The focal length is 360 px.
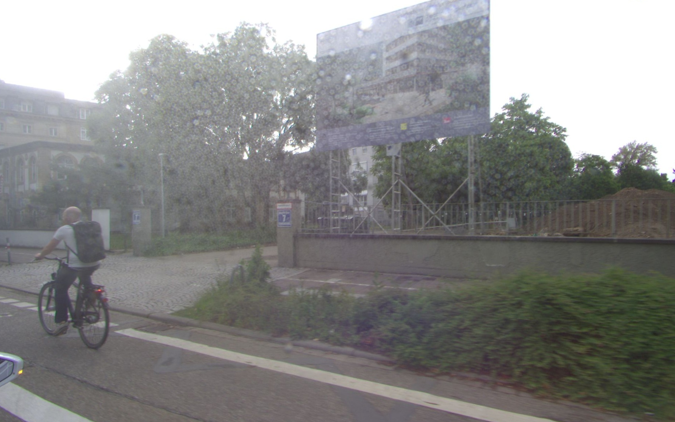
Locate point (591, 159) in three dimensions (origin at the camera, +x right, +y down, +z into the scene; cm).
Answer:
(5035, -977, 7094)

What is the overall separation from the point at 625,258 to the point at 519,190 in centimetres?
5289

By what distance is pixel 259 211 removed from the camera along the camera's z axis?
41984 mm

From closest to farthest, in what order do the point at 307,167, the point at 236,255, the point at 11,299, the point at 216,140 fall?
the point at 11,299 → the point at 236,255 → the point at 216,140 → the point at 307,167

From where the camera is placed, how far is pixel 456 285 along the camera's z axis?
7736mm

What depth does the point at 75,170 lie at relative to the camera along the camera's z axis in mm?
28438

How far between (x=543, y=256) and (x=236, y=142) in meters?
18.0

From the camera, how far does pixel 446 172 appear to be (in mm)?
37439

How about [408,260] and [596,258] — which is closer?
[596,258]

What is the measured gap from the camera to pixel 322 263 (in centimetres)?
1036

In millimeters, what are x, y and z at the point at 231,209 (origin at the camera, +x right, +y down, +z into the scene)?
(-12986, -117, 44132)

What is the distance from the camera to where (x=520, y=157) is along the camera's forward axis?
95.1ft

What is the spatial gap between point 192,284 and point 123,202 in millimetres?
24415

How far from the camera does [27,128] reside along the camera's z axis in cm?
5238

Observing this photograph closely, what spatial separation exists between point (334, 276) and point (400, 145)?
3817 millimetres

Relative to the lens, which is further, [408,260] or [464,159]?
[464,159]

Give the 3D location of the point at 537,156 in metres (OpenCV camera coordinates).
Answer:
(16.01, -4.22, 28.74)

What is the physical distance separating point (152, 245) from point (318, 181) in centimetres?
1413

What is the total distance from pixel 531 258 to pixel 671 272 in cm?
229

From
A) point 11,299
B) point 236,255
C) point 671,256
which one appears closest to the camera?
point 671,256

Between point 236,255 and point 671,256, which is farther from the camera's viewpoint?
point 236,255

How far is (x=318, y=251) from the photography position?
1039 centimetres

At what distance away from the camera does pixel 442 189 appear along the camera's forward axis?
4329cm
